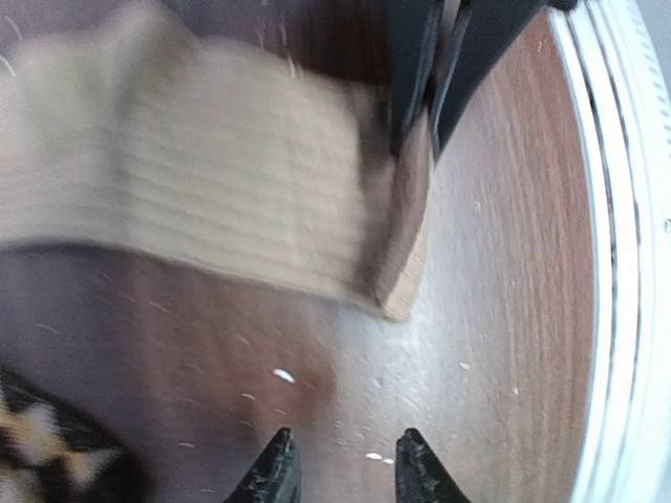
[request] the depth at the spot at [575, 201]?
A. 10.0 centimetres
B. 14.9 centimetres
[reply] B. 14.9 centimetres
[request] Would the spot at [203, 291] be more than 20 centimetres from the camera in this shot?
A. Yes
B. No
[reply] B. No
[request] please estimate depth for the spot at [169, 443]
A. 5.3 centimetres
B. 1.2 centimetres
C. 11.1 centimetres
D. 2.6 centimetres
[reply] C. 11.1 centimetres
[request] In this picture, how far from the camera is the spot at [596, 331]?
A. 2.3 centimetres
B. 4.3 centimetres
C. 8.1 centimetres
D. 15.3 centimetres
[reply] D. 15.3 centimetres
